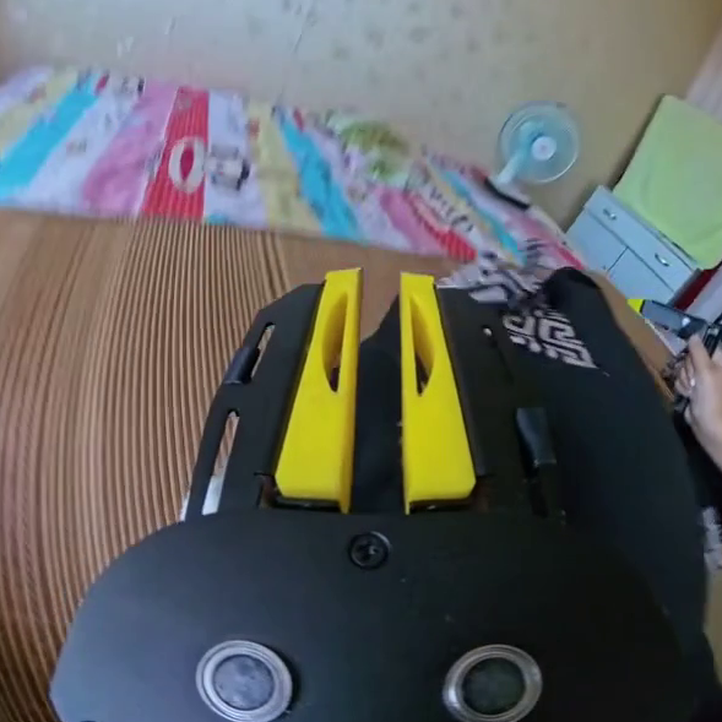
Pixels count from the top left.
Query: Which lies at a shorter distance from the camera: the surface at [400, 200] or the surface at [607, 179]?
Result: That would be the surface at [400, 200].
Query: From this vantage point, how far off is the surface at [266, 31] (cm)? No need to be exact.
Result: I'd estimate 76 cm.
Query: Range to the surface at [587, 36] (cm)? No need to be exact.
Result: It's about 92 cm away.
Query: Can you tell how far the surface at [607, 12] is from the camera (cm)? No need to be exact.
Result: Depth: 81 cm.
